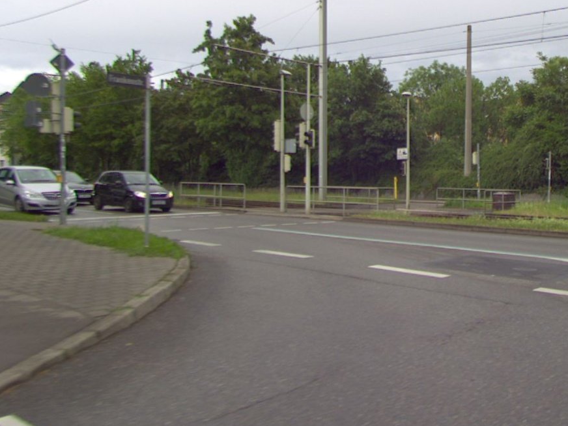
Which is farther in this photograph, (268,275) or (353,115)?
(353,115)

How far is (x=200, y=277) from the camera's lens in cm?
944

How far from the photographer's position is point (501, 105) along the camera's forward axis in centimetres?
5506

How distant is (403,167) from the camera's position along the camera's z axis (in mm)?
51498

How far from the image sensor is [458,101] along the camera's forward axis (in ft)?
178

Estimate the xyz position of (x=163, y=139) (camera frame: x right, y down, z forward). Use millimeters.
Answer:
(-8278, -5086, 47834)

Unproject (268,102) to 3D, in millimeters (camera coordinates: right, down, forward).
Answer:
(-905, -6836, 42009)

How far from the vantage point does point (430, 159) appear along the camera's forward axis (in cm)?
4991

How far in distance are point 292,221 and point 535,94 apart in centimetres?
3455

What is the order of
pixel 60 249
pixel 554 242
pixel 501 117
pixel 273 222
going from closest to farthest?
pixel 60 249 → pixel 554 242 → pixel 273 222 → pixel 501 117

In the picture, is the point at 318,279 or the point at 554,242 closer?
the point at 318,279

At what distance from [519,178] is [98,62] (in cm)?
3393

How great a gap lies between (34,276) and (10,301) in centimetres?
172

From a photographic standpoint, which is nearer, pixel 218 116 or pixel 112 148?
pixel 218 116

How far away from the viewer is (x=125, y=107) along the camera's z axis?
5629 centimetres

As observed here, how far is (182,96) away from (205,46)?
13.7 feet

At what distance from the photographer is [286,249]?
41.3ft

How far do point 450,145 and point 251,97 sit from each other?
1801cm

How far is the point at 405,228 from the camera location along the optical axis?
16.9 meters

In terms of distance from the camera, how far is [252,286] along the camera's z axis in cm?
862

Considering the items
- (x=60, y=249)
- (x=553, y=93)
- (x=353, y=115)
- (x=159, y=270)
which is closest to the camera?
(x=159, y=270)

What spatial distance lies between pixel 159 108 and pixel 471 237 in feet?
116

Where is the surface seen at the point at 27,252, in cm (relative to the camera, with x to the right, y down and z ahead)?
(-386, 57, 1082)
